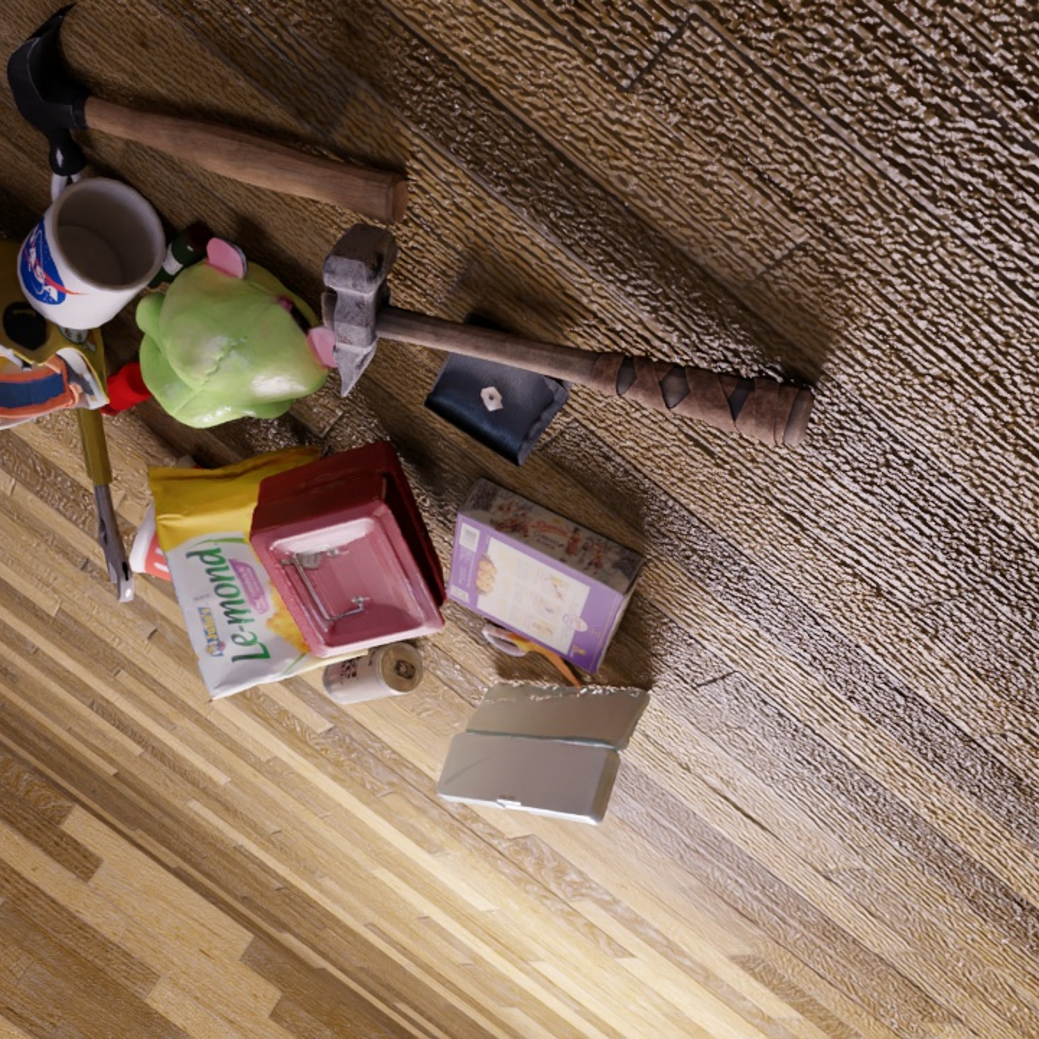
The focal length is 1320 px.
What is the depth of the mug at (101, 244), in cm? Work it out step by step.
Opposite edges: (91, 177), (91, 329)
True size ≈ 11.9 cm
Apparent size = 329 − 177 = 152 px
Distance from the camera = focal length × true size ÷ apparent size = 1320 × 11.9 ÷ 152 = 103.3 cm
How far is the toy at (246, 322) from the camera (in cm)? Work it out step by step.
Opposite edges: (174, 276), (288, 411)
True size ≈ 13.7 cm
Apparent size = √((288 − 174)² + (411 − 276)²) = 177 px
Distance from the camera = focal length × true size ÷ apparent size = 1320 × 13.7 ÷ 177 = 102.2 cm
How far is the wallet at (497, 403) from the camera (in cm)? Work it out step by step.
Opposite edges: (443, 362), (547, 429)
True size ≈ 8.6 cm
Apparent size = √((547 − 443)² + (429 − 362)²) = 124 px
Distance from the camera = focal length × true size ÷ apparent size = 1320 × 8.6 ÷ 124 = 91.5 cm
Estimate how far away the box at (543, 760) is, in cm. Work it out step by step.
Opposite edges: (437, 791), (648, 693)
True size ≈ 21.3 cm
Apparent size = √((648 − 437)² + (791 − 693)²) = 233 px
Distance from the camera = focal length × true size ÷ apparent size = 1320 × 21.3 ÷ 233 = 120.7 cm
